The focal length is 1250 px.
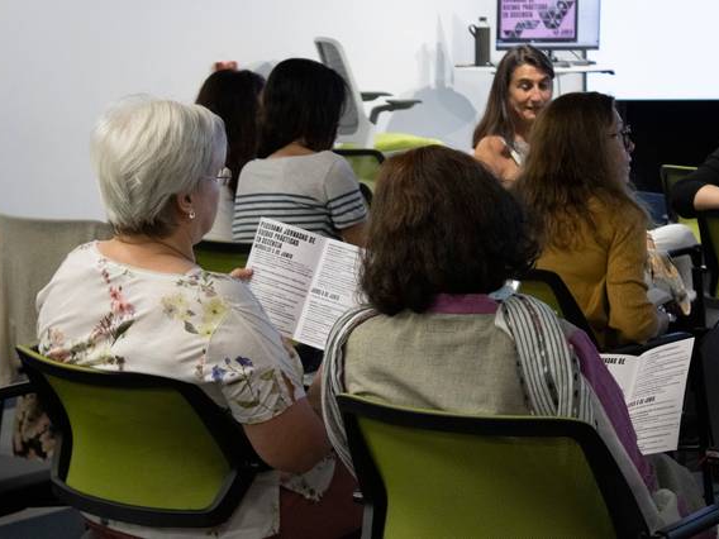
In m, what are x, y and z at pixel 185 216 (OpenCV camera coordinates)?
(-0.31, -0.09, 2.25)

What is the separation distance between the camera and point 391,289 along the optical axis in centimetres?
195

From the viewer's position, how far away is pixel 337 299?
262 centimetres

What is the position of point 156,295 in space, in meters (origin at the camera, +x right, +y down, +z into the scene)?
(-0.35, 0.04, 2.13)

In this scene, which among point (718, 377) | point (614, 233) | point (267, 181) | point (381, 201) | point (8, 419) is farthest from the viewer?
point (8, 419)

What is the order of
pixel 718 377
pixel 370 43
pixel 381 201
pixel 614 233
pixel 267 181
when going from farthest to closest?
pixel 370 43 → pixel 267 181 → pixel 614 233 → pixel 718 377 → pixel 381 201

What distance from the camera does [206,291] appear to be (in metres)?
2.10

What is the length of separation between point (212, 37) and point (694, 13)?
418 cm

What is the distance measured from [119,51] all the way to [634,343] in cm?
415

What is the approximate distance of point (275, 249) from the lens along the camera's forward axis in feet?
8.76

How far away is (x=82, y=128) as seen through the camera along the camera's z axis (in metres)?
6.47

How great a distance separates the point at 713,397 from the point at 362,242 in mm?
843

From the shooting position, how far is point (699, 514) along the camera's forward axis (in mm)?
1828

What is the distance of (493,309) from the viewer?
1911 mm

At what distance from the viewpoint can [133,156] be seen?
2187 mm

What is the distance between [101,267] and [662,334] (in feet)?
6.39

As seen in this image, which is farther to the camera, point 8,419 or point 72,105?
point 72,105

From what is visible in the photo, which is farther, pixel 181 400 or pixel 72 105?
pixel 72 105

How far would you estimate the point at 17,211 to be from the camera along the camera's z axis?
621cm

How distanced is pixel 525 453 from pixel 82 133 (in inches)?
202

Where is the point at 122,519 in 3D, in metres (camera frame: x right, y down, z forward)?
(-0.41, 0.44, 2.19)

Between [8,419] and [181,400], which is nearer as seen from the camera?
[181,400]

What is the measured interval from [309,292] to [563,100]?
3.68ft
